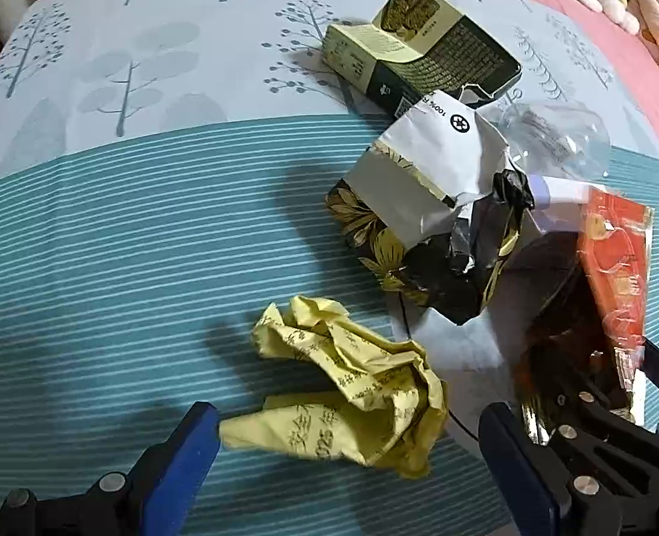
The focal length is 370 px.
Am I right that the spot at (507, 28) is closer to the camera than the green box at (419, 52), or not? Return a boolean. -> false
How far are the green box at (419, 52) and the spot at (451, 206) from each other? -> 5.3 inches
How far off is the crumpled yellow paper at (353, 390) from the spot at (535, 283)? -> 5.0 inches
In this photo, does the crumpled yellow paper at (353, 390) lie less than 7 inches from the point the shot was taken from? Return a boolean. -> true
